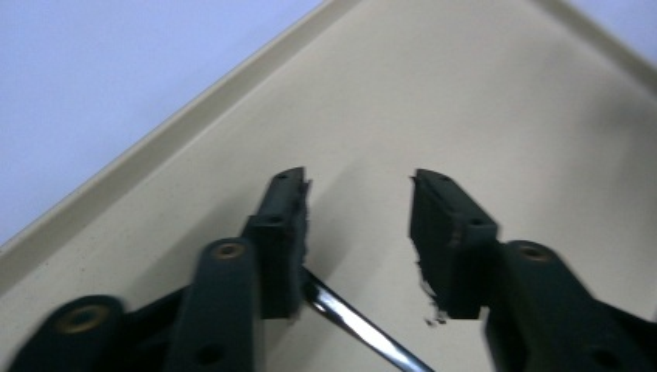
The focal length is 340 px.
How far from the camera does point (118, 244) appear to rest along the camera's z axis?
0.122m

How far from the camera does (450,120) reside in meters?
0.182

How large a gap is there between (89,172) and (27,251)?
0.034 m

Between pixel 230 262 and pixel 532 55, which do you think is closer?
pixel 230 262

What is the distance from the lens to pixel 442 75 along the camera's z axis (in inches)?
7.62

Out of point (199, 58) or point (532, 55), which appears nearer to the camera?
point (199, 58)

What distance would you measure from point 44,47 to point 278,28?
0.106 m

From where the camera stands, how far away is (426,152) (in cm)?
17.0

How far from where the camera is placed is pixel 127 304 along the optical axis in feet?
0.379

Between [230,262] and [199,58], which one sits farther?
[199,58]

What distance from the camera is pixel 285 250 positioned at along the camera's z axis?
7.8 centimetres

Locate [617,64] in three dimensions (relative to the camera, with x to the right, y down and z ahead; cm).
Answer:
(20.3, -8.5, 23.3)

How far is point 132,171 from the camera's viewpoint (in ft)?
0.420

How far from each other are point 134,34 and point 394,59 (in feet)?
0.437

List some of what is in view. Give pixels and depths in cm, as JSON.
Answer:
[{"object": "spoon handle", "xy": [352, 329], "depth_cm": 13.0}, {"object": "tray", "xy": [467, 93], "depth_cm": 19.3}]

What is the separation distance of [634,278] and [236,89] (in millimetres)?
220

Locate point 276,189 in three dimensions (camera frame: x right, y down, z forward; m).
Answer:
(-0.014, 0.001, 0.093)

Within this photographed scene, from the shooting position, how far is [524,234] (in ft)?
0.543
